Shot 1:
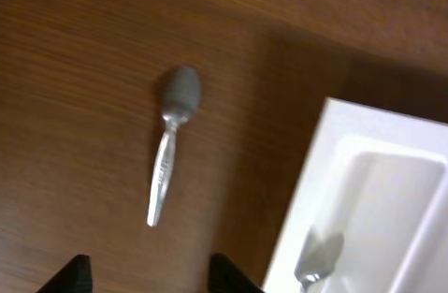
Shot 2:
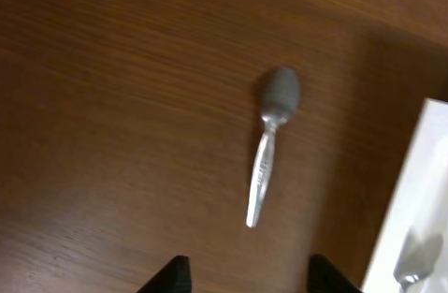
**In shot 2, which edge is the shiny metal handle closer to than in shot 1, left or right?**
right

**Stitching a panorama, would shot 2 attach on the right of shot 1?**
no

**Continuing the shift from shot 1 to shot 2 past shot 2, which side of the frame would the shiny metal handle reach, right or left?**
right

